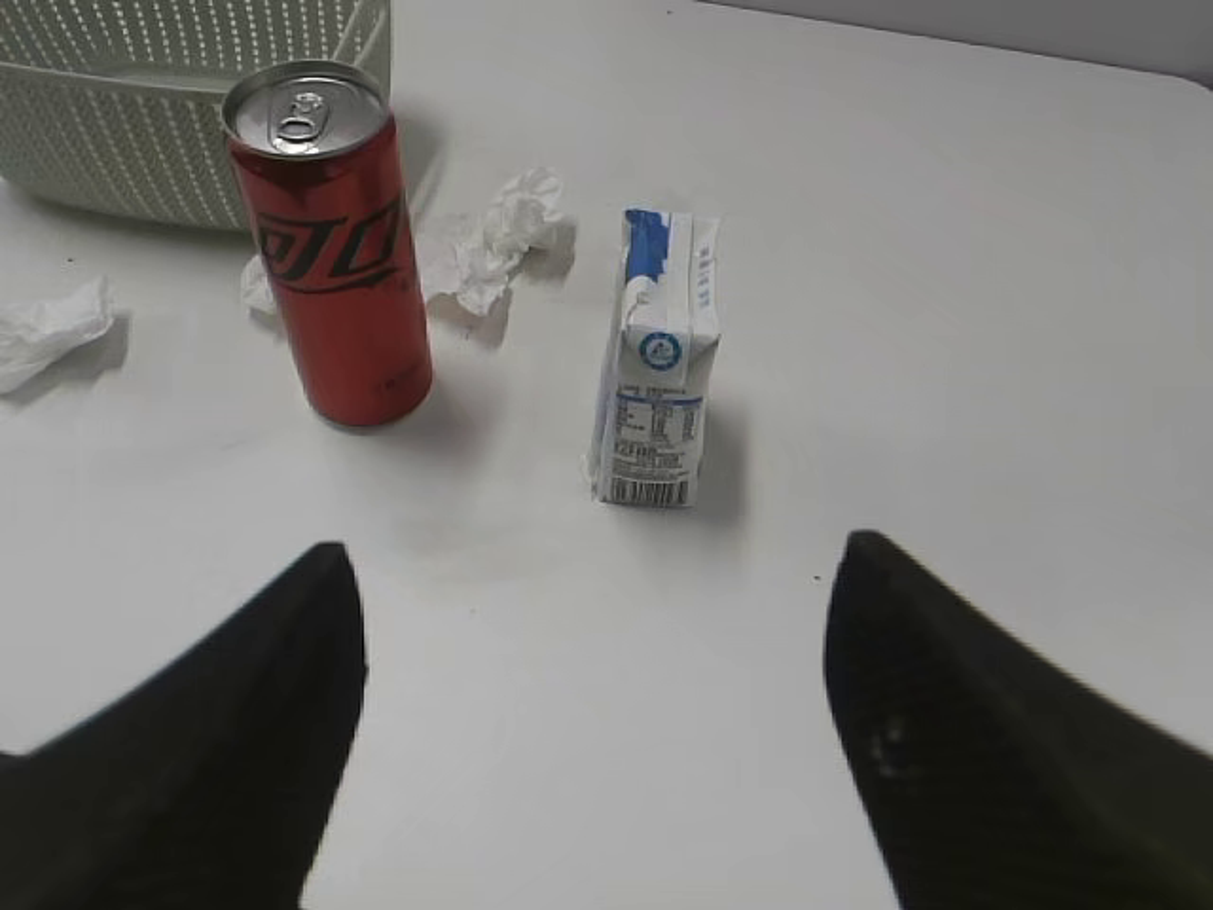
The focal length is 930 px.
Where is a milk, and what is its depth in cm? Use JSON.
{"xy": [658, 363], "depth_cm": 31.1}
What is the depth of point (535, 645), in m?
0.34
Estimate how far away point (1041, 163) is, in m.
0.54
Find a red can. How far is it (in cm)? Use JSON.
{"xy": [332, 249], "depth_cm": 31.7}
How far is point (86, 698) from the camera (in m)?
0.32
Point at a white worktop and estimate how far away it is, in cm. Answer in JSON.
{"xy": [986, 323], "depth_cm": 45.6}
